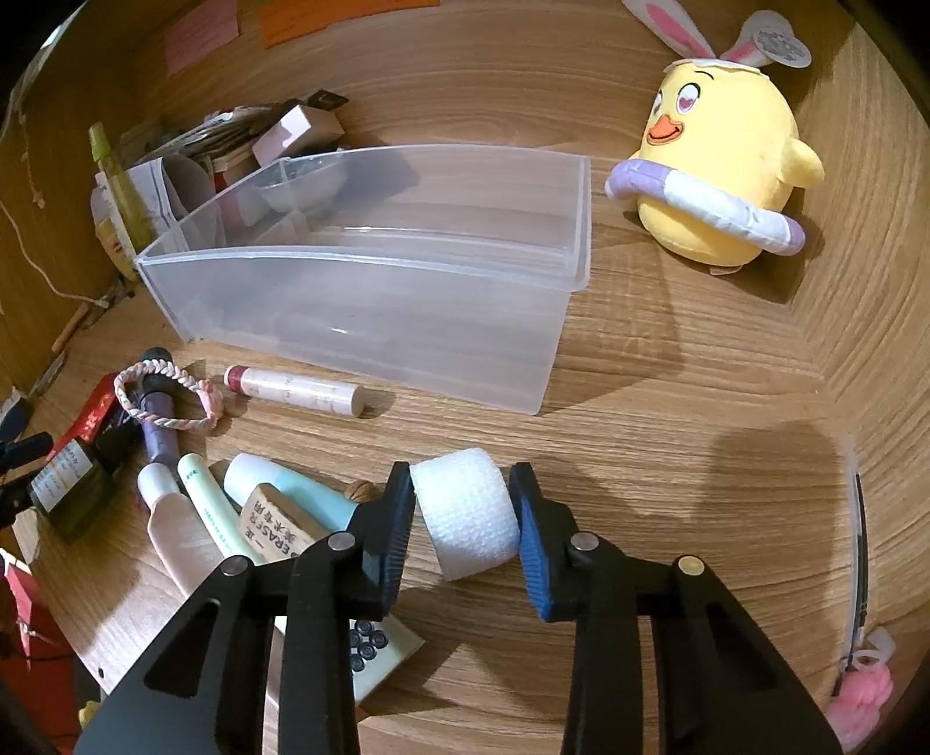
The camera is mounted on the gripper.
Answer: to be horizontally centred in the photo, the yellow chick plush near x=698, y=129 moves left.
To place the lip balm stick near x=334, y=396 at the yellow chick plush near x=698, y=129, the robot would have to move it horizontally to the right in the image.
the depth move for the white tape roll near x=463, y=496 to reach the lip balm stick near x=334, y=396, relative to the camera, is farther
toward the yellow chick plush near x=698, y=129, the camera-relative depth direction for the white tape roll near x=463, y=496: farther
